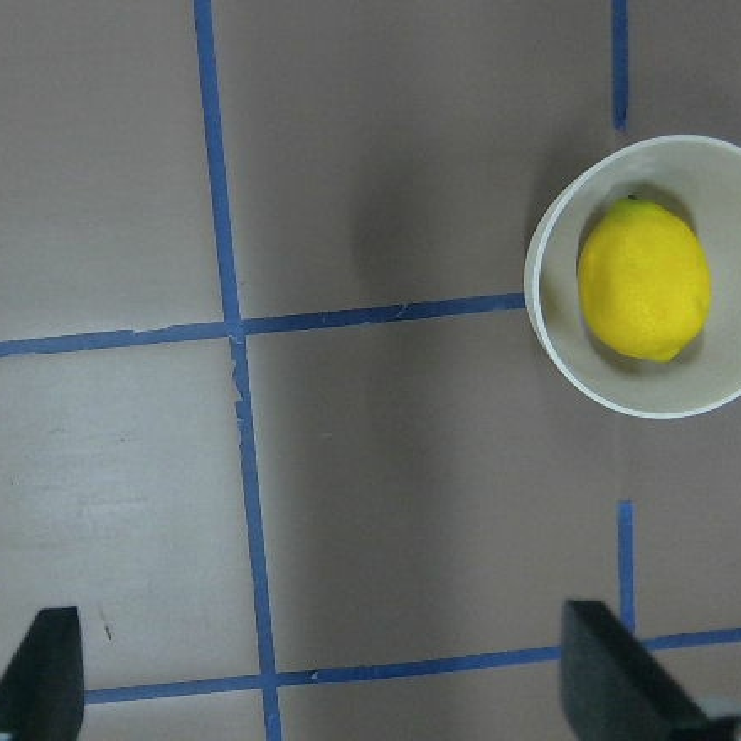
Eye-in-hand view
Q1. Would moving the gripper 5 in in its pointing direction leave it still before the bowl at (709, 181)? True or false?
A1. true

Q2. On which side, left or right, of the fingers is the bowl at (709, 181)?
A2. Easy: right.

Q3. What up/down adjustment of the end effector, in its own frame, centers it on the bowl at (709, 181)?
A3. It's 4.5 in up in the gripper's frame.

